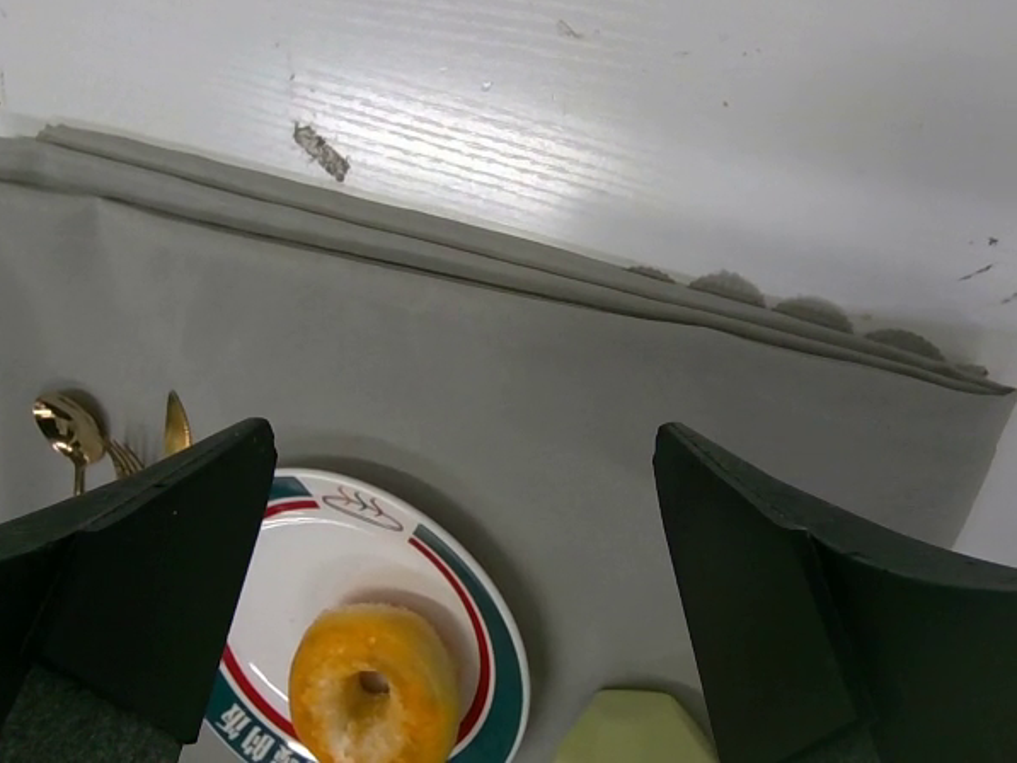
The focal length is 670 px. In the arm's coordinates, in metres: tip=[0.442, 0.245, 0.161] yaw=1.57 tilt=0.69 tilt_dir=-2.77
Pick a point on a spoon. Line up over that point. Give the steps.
Spoon: pixel (68, 426)
Spot straight below the gripper: (562, 329)
Error right in the picture ≈ -0.260 m
Error up in the picture ≈ -0.068 m
Picture right, in the arm's axes = (cos(yaw), sin(yaw)) = (cos(1.57), sin(1.57)) = (0.001, 1.000)
Picture up, in the arm's axes = (-sin(yaw), cos(yaw)) = (-1.000, 0.001)
Move = error right × picture right + error up × picture up = -0.260 × (0.001, 1.000) + (-0.068) × (-1.000, 0.001) = (0.068, -0.260) m
Goal = tip + move = (0.442, 0.245) + (0.068, -0.260) = (0.510, -0.015) m
Length of the move = √(0.068² + (-0.260)²) = 0.269 m
Already lined up (within 0.02 m)? 0.269 ≥ 0.02, so no
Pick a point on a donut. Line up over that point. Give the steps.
Donut: pixel (375, 699)
Spot straight below the gripper: (562, 329)
Error right in the picture ≈ -0.082 m
Error up in the picture ≈ -0.182 m
Picture right, in the arm's axes = (cos(yaw), sin(yaw)) = (cos(1.57), sin(1.57)) = (0.001, 1.000)
Picture up, in the arm's axes = (-sin(yaw), cos(yaw)) = (-1.000, 0.001)
Move = error right × picture right + error up × picture up = -0.082 × (0.001, 1.000) + (-0.182) × (-1.000, 0.001) = (0.182, -0.082) m
Goal = tip + move = (0.442, 0.245) + (0.182, -0.082) = (0.624, 0.163) m
Length of the move = √(0.182² + (-0.082)²) = 0.200 m
Already lined up (within 0.02 m)? 0.200 ≥ 0.02, so no
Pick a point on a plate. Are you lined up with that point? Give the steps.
Plate: pixel (338, 542)
Spot straight below the gripper: (562, 329)
Error right in the picture ≈ -0.110 m
Error up in the picture ≈ -0.116 m
Picture right, in the arm's axes = (cos(yaw), sin(yaw)) = (cos(1.57), sin(1.57)) = (0.001, 1.000)
Picture up, in the arm's axes = (-sin(yaw), cos(yaw)) = (-1.000, 0.001)
Move = error right × picture right + error up × picture up = -0.110 × (0.001, 1.000) + (-0.116) × (-1.000, 0.001) = (0.116, -0.110) m
Goal = tip + move = (0.442, 0.245) + (0.116, -0.110) = (0.558, 0.135) m
Length of the move = √(0.116² + (-0.110)²) = 0.160 m
Lined up (within 0.02 m)? 0.160 ≥ 0.02, so no
